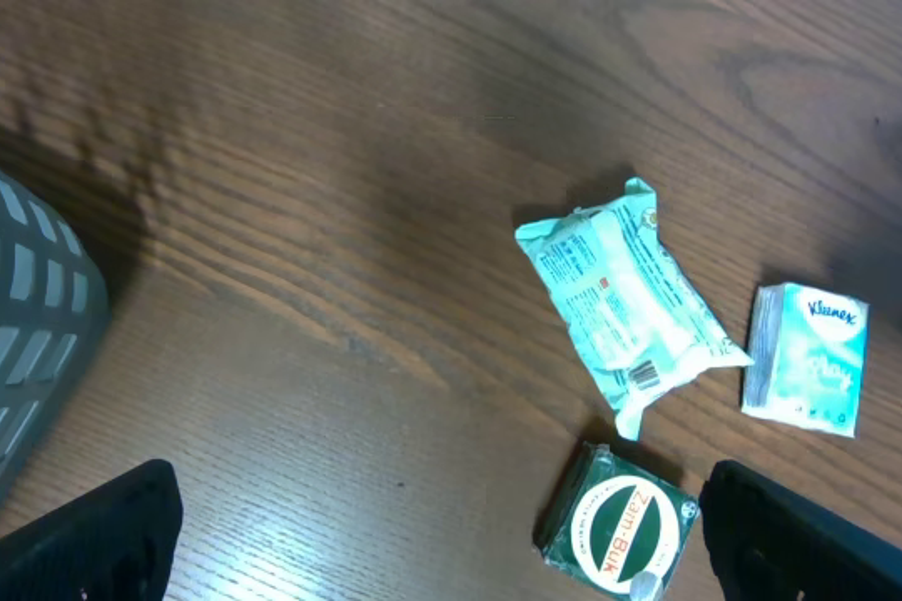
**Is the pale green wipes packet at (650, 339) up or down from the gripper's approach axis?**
down

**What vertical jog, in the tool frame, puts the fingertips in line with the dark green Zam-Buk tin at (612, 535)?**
down by 149 millimetres

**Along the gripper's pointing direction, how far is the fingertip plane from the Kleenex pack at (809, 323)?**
approx. 183 millimetres

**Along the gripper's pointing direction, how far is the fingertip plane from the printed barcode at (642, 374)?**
approx. 158 millimetres

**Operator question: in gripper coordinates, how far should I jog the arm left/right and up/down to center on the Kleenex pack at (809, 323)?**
right by 199 millimetres, down by 65 millimetres

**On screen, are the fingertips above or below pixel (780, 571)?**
above

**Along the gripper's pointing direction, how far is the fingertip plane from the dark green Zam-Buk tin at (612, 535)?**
approx. 118 millimetres

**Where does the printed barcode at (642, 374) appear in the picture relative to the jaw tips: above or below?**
above

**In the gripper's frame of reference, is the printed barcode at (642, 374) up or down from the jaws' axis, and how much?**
down by 81 millimetres

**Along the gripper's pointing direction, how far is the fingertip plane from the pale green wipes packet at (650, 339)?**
approx. 165 millimetres

